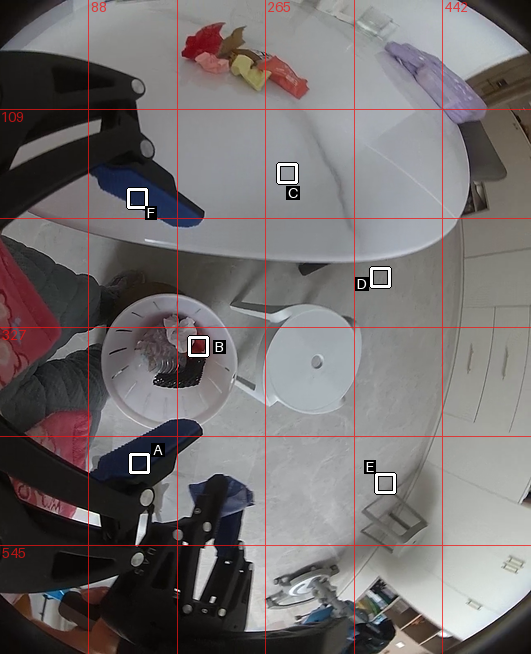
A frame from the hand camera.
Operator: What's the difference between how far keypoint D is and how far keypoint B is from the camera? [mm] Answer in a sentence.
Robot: The range offset of keypoint D beyond keypoint B is 616 millimetres.
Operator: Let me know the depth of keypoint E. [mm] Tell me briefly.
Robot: The depth at keypoint E is 1325 millimetres.
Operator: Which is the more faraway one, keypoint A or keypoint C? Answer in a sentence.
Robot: Comparing keypoint C and keypoint A, the more distant object is keypoint C.
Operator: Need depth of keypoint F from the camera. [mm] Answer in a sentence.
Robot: From the viewpoint of this photo, keypoint F is 80 millimetres away.
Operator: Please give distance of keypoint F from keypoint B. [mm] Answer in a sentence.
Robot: The segment joining keypoint F and keypoint B has a length of 558 millimetres.
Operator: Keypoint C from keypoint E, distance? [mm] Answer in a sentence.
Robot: The Euclidean distance from keypoint C to keypoint E measures 1865 millimetres.
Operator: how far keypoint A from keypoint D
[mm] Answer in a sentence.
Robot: The straight-line distance between keypoint A and keypoint D is 1368 millimetres.
